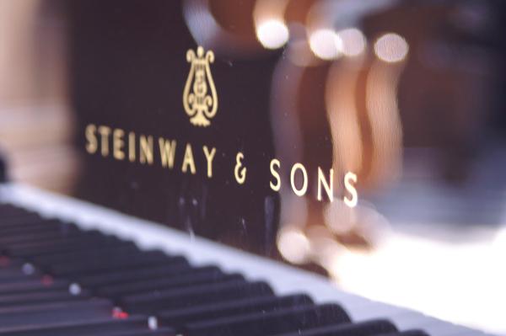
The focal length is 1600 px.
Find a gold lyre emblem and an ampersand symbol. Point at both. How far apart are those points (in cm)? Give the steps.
Gold lyre emblem: pixel (200, 88), depth: about 98.2 cm
Ampersand symbol: pixel (239, 169), depth: about 93.2 cm
Difference across the image: about 5.5 cm
Depth difference = 98.2 - 93.2 = 5.0 cm
Total distance = sqrt(difference across the image^2 + depth difference^2) = sqrt(5.5^2 + 5.0^2) = 7.4 cm
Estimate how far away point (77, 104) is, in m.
1.165
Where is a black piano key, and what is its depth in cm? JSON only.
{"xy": [231, 308], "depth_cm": 89.4}
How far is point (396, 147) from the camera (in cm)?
80.5
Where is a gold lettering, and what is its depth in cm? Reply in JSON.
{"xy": [351, 189], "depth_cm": 84.4}
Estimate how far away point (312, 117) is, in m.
0.875
